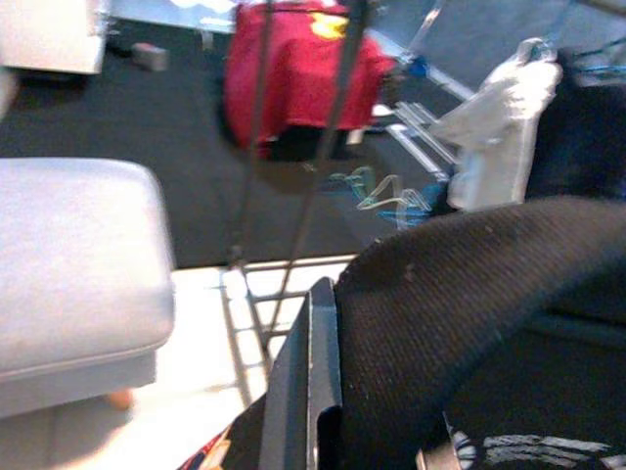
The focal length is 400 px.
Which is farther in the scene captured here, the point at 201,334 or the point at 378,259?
the point at 201,334

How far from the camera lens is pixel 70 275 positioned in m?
0.661

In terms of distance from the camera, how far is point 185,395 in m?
0.933

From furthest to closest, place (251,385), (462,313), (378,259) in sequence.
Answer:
(251,385) → (378,259) → (462,313)

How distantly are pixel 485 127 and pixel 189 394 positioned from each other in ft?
2.773

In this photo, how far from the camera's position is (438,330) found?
2.59 inches

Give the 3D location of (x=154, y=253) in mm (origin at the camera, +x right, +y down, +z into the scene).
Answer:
(-306, 36, 753)

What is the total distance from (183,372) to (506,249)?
1.029 meters

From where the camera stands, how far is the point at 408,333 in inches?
2.70

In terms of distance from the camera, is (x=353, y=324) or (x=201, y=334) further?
(x=201, y=334)

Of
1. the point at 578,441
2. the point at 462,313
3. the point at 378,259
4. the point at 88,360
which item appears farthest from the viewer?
the point at 88,360

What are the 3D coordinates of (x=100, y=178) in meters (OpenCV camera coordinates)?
(-0.478, -0.123, 0.882)

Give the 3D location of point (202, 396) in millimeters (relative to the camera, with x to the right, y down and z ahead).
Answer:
(-268, 383, 942)

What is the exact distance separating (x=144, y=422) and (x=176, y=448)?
0.094 meters

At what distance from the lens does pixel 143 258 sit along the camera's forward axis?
0.730 metres

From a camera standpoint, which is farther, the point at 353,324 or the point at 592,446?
the point at 592,446

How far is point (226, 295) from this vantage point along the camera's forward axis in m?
1.193

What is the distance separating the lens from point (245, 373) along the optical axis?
101.2 cm

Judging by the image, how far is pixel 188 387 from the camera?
0.949 metres

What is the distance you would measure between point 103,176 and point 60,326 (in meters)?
0.410

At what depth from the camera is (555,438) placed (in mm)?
159

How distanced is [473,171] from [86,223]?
0.742 meters

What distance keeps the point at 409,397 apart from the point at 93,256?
2.491 feet
